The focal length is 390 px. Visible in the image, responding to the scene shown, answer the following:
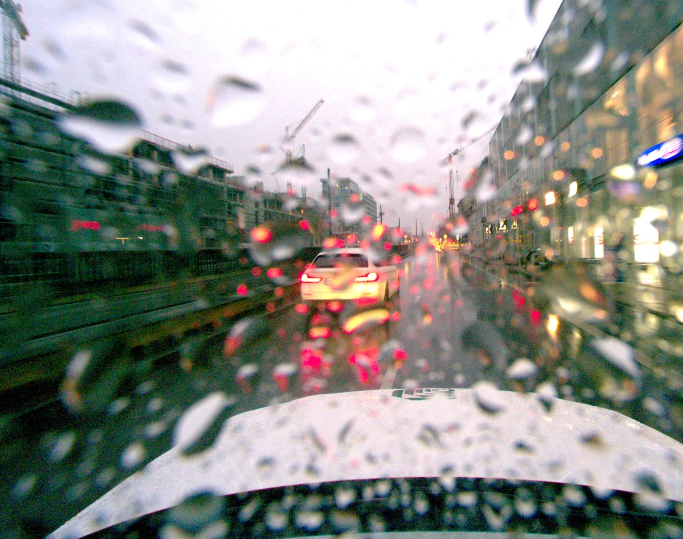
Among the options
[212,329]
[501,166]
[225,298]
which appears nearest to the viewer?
[212,329]

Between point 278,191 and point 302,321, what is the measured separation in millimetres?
22144

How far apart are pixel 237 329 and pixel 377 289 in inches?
102

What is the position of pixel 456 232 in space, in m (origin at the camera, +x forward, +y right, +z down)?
(70.03, 21.77, -6.75)

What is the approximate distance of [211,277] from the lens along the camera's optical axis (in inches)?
307

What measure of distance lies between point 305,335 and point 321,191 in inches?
107

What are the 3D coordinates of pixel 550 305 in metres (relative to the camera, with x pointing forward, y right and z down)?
(8.65, 5.06, 0.89)

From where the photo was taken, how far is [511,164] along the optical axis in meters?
42.0

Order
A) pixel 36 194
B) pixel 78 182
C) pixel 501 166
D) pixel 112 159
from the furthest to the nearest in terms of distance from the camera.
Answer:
pixel 112 159, pixel 78 182, pixel 36 194, pixel 501 166

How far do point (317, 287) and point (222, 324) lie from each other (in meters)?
1.81

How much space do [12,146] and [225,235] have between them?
24.2 meters

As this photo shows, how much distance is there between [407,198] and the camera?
62093 millimetres

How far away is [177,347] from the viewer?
6449mm

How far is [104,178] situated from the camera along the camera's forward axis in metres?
60.6

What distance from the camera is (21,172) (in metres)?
51.7

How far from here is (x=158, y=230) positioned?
63.6ft

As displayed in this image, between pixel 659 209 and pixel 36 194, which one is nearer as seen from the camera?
pixel 659 209

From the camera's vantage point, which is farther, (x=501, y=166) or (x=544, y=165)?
(x=501, y=166)

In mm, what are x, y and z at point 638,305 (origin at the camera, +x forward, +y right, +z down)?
(7920, 6894, 856)

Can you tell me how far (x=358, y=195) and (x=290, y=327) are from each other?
2.78 meters

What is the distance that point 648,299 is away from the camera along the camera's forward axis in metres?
8.59

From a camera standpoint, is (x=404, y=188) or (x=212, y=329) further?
(x=404, y=188)

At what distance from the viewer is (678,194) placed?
12.2 metres
